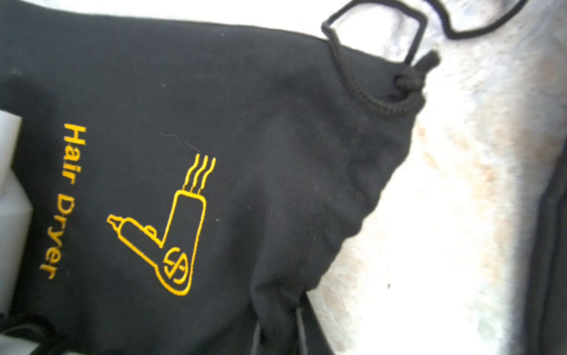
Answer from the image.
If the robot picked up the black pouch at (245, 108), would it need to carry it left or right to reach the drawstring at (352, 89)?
Right
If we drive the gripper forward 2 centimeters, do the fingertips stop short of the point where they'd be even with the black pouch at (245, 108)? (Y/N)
Y
